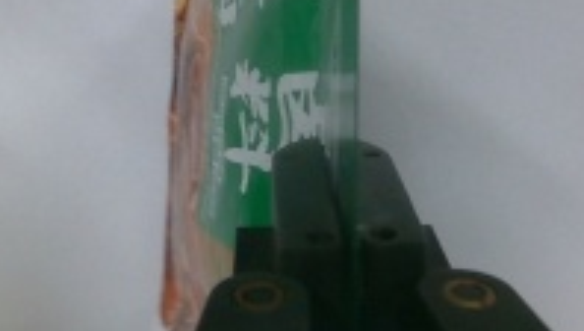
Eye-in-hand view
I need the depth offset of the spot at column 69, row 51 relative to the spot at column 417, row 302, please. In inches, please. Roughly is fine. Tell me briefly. 8 inches more distance.
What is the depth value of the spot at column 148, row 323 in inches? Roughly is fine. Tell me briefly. It's 11 inches away.
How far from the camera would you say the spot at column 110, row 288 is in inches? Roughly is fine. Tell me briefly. Looks like 11 inches.
